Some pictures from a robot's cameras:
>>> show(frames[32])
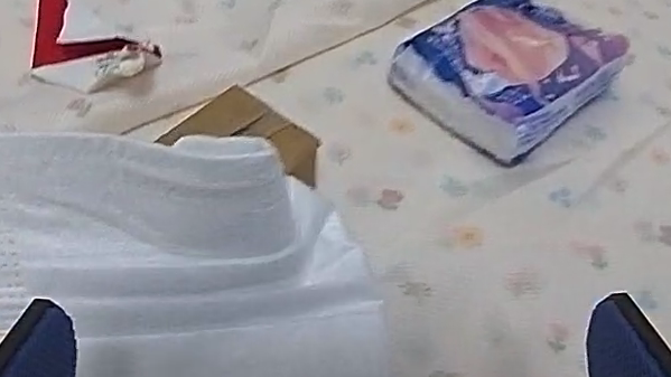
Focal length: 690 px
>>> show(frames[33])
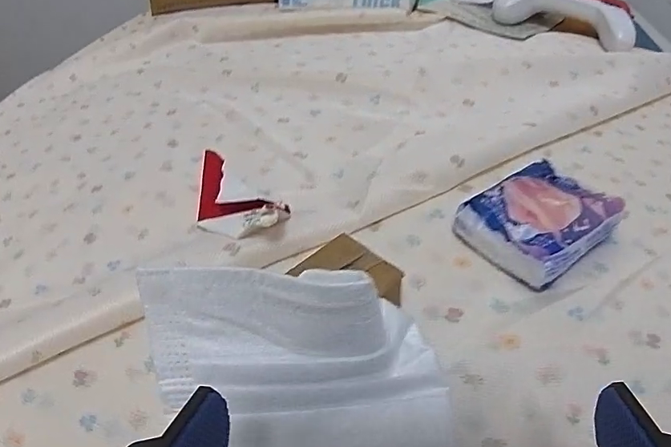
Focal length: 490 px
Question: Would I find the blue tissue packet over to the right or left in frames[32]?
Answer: right

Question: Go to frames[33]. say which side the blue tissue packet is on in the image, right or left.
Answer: right

